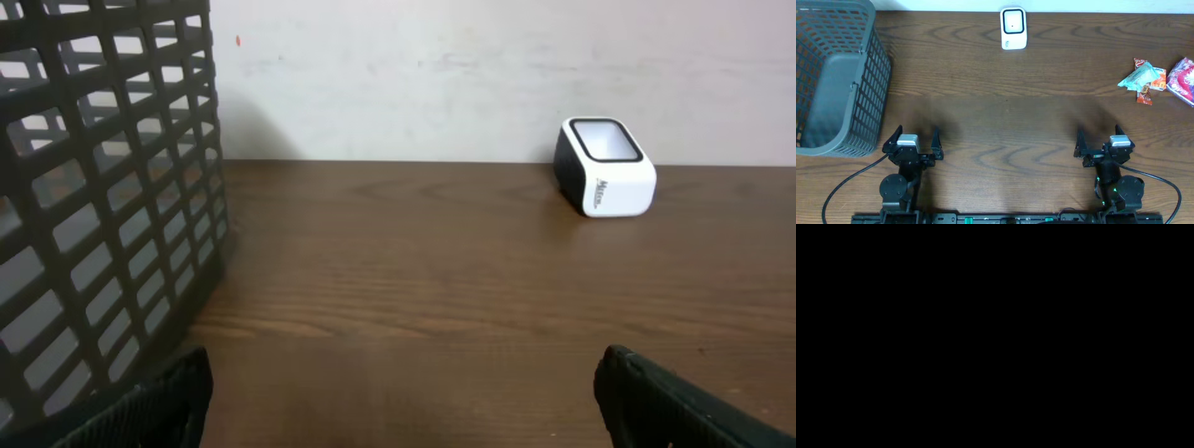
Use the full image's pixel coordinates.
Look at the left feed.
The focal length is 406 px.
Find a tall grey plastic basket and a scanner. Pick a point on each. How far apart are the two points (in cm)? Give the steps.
Tall grey plastic basket: at (113, 186), depth ~ 22.6 cm
Scanner: at (604, 165), depth ~ 46.1 cm
Offset in the image plane ~ 39.8 cm
Depth offset = 46.1 - 22.6 = 23.5 cm
Straight-line distance = sqrt(offset in the image plane**2 + depth offset**2) = sqrt(39.8**2 + 23.5**2) = 46.2 cm
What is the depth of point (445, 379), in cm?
29.2
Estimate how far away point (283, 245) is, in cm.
42.5
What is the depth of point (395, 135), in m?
0.59
